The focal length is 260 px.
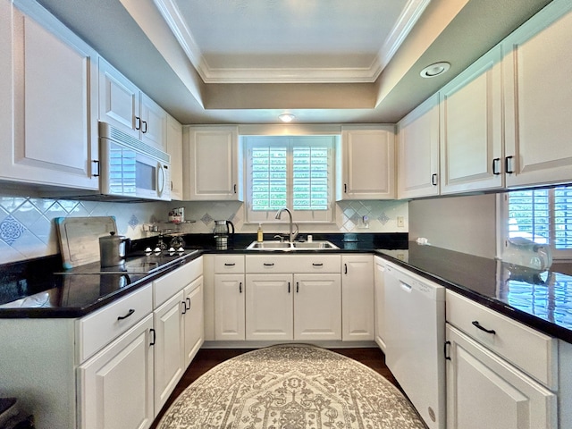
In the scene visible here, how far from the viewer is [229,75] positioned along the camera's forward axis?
2217mm

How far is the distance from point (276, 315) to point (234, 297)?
1.31 ft

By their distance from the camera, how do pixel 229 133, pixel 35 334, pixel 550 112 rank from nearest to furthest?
1. pixel 35 334
2. pixel 550 112
3. pixel 229 133

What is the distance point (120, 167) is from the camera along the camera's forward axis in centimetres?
153

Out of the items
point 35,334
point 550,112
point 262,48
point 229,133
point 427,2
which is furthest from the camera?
point 229,133

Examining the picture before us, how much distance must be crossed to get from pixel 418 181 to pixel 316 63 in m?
1.29

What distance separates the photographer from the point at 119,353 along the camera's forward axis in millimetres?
1123

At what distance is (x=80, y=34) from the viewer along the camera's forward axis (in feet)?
4.22

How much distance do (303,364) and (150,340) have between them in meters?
1.21

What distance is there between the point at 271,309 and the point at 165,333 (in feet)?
3.08

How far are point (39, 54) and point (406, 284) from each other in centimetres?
215

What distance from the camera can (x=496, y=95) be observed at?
137 centimetres

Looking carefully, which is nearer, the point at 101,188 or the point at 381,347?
the point at 101,188

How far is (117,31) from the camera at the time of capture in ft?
4.22

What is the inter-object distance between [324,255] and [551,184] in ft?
4.94

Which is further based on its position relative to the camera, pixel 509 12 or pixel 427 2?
pixel 427 2

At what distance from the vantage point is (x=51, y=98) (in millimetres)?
1132

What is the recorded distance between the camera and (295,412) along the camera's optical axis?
1578mm

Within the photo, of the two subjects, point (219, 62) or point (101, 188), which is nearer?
point (101, 188)

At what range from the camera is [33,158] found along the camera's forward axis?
1.05 metres

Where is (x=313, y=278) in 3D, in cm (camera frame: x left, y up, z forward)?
(-24, -56, 228)

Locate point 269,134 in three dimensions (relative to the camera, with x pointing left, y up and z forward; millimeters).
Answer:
(167, 808, 2633)

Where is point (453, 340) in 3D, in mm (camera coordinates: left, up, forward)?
(-771, -578, 1199)
